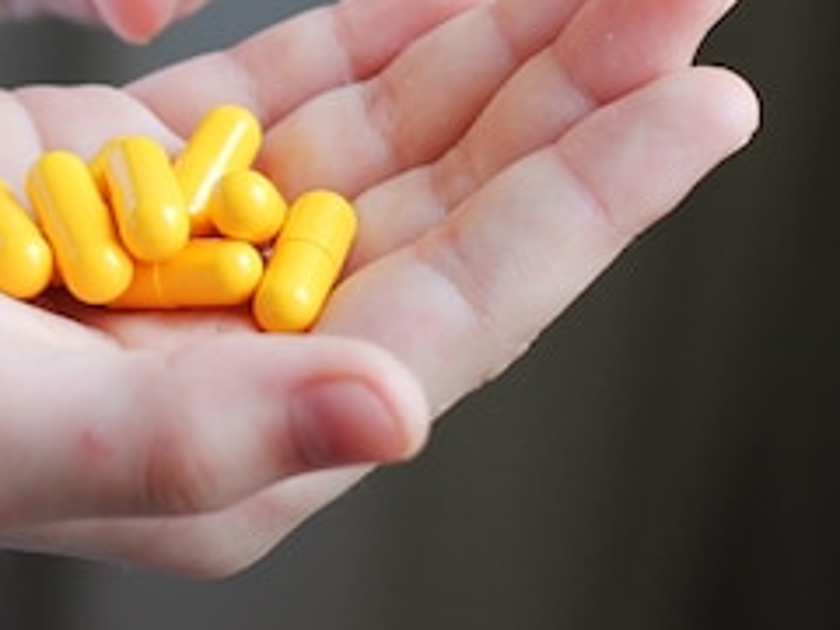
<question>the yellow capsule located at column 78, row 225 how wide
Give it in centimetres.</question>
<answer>~0.8 cm</answer>
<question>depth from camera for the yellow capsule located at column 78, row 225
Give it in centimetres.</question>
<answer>~42.6 cm</answer>
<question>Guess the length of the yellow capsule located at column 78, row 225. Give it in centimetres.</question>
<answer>~2.0 cm</answer>
